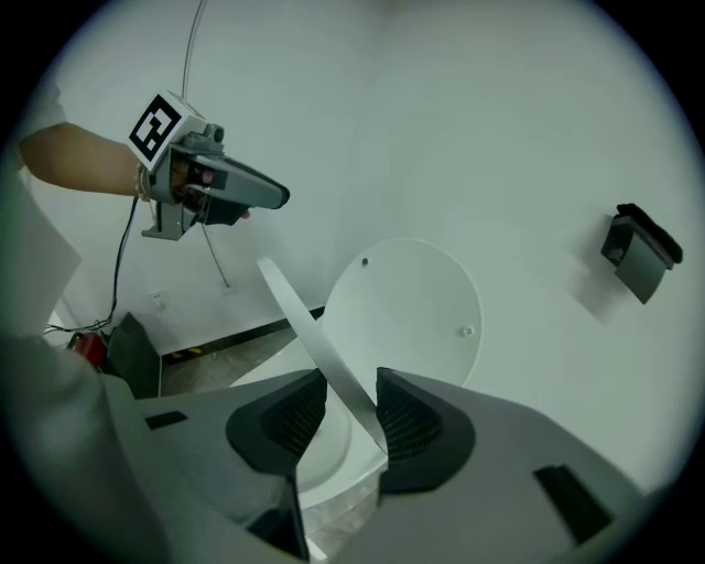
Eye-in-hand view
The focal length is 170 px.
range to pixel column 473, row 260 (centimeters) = 45.3
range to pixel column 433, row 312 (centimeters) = 28.2
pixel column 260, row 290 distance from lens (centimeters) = 81.1
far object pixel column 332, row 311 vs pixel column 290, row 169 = pixel column 290, row 169
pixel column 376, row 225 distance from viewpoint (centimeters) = 71.6
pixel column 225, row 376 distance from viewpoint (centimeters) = 66.4
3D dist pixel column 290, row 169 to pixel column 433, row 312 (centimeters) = 77.6
